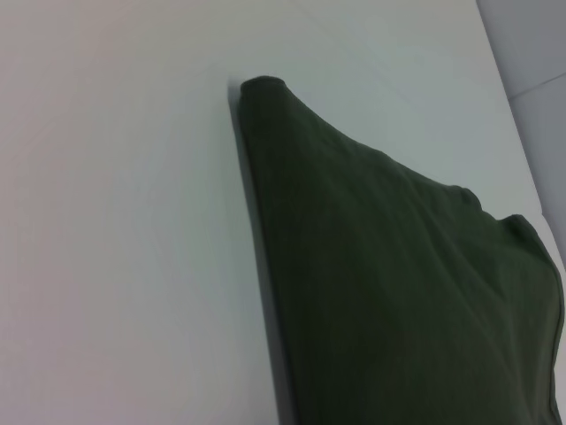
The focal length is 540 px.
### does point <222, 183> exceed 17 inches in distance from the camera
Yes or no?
no

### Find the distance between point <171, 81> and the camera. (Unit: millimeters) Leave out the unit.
221

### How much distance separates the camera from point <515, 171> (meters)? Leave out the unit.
0.688

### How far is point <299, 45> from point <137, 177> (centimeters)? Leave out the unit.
17.6

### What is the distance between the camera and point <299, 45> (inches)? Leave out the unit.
12.8

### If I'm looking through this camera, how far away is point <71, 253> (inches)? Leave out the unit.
6.2

